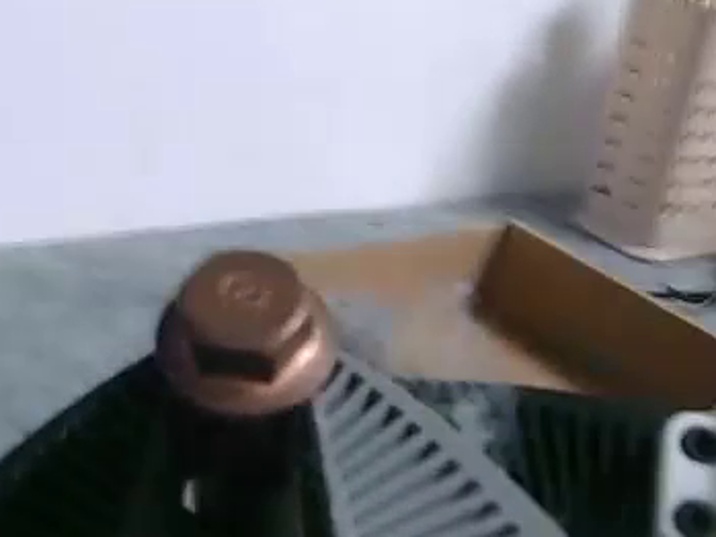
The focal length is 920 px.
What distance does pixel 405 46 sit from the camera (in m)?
0.565

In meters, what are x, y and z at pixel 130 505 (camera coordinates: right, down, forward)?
(-0.024, 0.025, 0.096)

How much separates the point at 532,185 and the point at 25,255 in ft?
1.230

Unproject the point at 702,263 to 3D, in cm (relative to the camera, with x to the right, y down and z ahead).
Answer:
(21.1, -0.4, 59.9)

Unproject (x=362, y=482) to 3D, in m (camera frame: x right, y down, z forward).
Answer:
(0.000, 0.021, 0.095)

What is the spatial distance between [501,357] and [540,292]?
3.8cm

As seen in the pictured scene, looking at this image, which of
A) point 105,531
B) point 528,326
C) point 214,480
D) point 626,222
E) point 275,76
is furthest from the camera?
point 626,222

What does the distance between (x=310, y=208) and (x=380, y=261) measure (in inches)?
6.14

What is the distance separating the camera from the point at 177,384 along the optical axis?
116 millimetres

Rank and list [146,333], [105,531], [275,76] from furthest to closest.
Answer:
[275,76]
[146,333]
[105,531]

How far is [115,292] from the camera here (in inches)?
17.53

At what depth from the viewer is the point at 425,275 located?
45.8 cm

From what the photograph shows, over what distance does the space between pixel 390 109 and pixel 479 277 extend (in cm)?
14.9

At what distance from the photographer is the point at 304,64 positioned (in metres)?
0.530

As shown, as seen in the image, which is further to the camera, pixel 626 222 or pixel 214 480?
pixel 626 222

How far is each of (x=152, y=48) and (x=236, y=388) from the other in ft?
1.284

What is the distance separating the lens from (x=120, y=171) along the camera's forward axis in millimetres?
492

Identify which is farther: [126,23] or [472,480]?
[126,23]

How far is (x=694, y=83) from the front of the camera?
54.0cm

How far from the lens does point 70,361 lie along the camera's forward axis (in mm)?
383

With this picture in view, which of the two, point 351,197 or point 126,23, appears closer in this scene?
point 126,23

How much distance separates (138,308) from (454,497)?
1.183 feet

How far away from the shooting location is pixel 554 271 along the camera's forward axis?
0.448m
